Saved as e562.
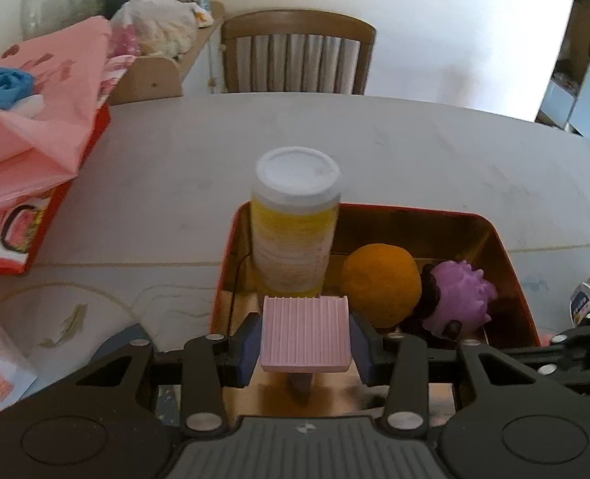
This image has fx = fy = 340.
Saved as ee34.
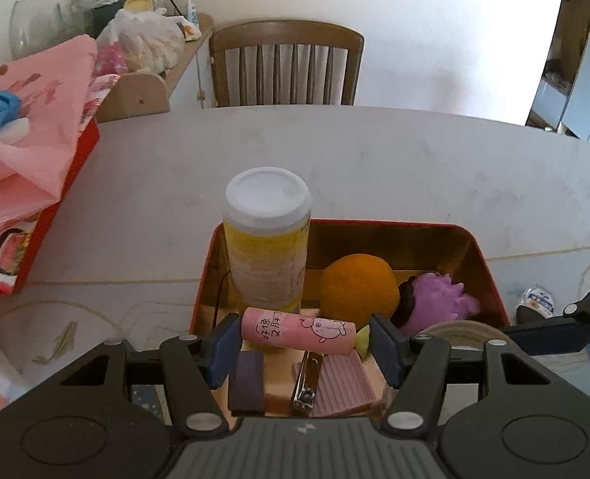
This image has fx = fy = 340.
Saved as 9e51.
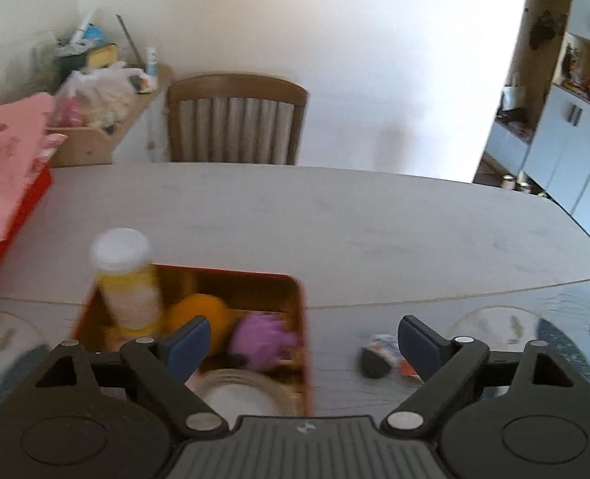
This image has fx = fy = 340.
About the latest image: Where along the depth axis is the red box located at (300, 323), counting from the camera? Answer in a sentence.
Seen from the camera, the red box located at (300, 323) lies at a depth of 26.7 centimeters.
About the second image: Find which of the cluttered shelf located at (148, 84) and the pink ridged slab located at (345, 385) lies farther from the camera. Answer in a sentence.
Depth comparison of the cluttered shelf located at (148, 84) and the pink ridged slab located at (345, 385): the farther is the cluttered shelf.
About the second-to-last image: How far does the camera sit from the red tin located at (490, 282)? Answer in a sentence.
From where the picture was taken, the red tin located at (490, 282) is about 19.6 centimeters away.
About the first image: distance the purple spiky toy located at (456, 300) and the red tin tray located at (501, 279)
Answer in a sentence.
The distance separating the purple spiky toy located at (456, 300) and the red tin tray located at (501, 279) is roughly 4.3 centimeters.
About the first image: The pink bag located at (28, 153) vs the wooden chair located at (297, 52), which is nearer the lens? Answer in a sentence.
Out of the pink bag located at (28, 153) and the wooden chair located at (297, 52), closest to the camera is the pink bag.
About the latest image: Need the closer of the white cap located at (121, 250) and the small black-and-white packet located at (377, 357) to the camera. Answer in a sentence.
Of the white cap located at (121, 250) and the small black-and-white packet located at (377, 357), the shallower in depth is the white cap.
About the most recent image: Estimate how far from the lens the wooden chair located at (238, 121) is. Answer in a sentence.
The wooden chair located at (238, 121) is at a depth of 108.8 centimeters.
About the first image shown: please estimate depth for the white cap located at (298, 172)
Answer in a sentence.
In camera coordinates, the white cap located at (298, 172) has a depth of 16.0 centimeters.
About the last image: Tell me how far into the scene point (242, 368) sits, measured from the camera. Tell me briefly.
The range from the camera to point (242, 368) is 25.2 centimeters.
